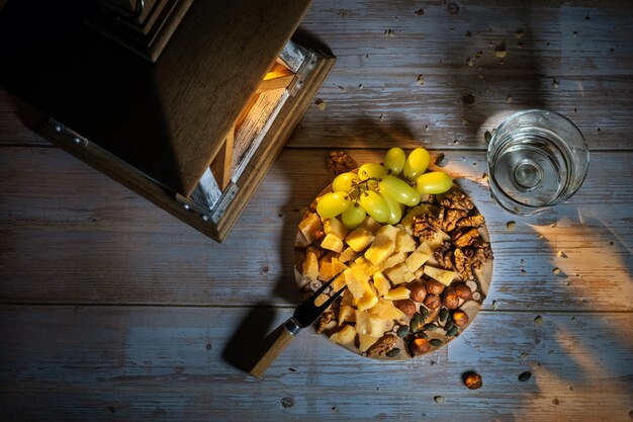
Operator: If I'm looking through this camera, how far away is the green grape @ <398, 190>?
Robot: about 747 mm
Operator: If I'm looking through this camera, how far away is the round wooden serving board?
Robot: about 773 mm
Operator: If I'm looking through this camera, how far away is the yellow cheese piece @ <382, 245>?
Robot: about 749 mm
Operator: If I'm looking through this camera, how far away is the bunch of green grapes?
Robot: about 750 mm
